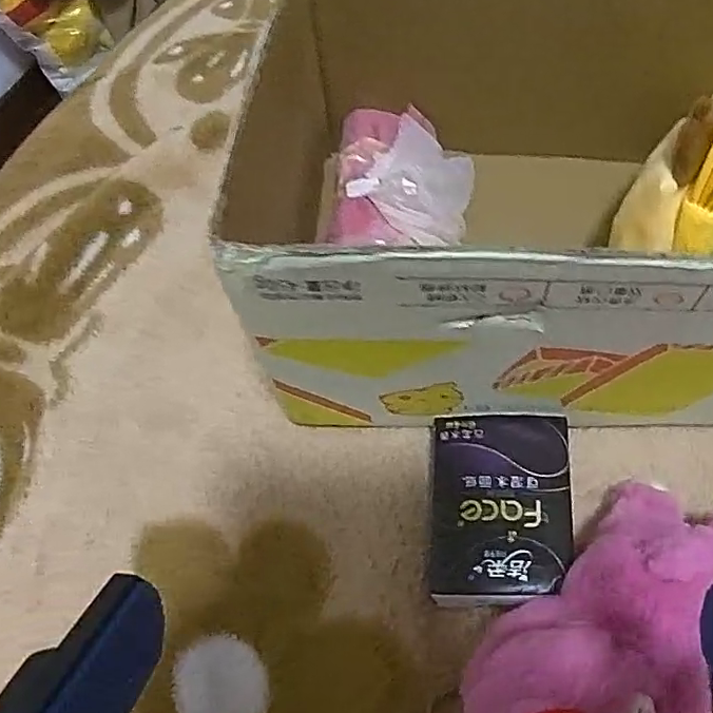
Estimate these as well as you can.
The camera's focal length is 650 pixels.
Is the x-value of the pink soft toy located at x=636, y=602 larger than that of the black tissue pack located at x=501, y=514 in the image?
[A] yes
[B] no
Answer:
A
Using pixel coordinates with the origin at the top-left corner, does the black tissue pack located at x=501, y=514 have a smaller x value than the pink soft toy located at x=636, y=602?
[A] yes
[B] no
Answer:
A
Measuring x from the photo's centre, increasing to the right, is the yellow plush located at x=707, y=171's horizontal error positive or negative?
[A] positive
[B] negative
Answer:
A
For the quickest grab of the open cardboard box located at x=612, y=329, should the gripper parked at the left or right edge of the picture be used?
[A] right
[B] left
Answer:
A
